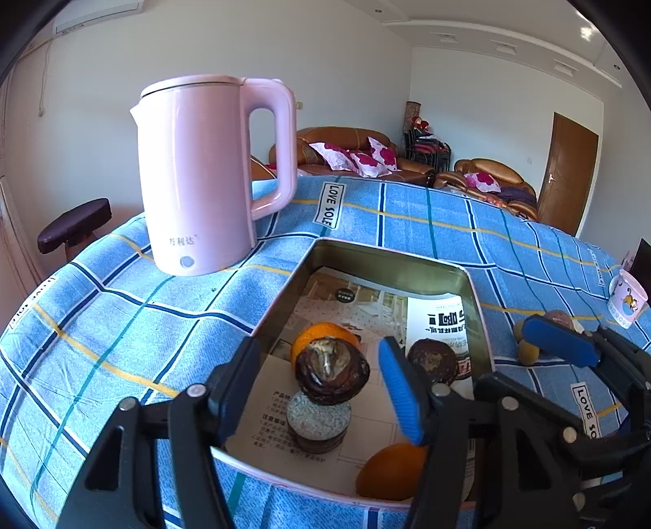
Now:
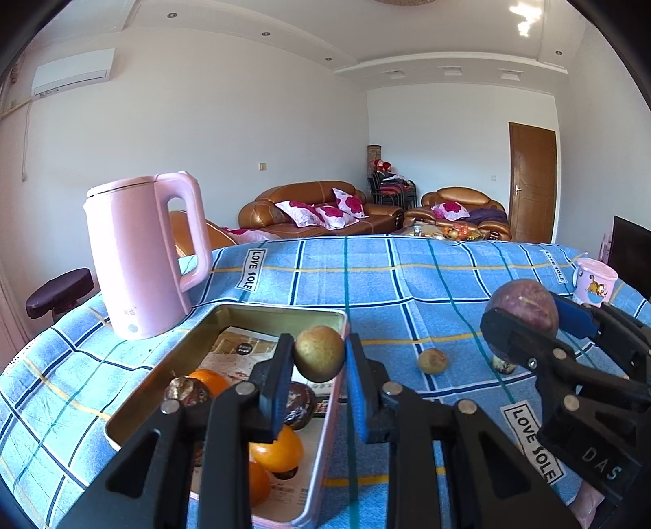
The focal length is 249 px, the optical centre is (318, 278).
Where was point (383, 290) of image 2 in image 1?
[467, 251]
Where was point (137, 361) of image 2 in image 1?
[198, 305]
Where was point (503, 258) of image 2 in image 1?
[560, 246]
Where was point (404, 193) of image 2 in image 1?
[438, 154]
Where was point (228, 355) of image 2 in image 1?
[327, 302]
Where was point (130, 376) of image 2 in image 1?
[193, 327]
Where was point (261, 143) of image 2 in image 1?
[300, 82]
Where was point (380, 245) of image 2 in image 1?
[460, 205]
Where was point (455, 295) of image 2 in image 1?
[526, 271]
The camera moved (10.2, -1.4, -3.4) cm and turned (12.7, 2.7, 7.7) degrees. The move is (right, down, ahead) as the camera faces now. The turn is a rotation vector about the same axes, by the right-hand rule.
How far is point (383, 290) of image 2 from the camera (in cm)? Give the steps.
Same point in image 1: (467, 251)
Lens distortion: too large to triangulate
Estimated depth: about 36.0 cm
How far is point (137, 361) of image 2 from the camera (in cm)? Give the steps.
Same point in image 1: (198, 305)
Lens distortion: too large to triangulate
Estimated depth: about 23.1 cm
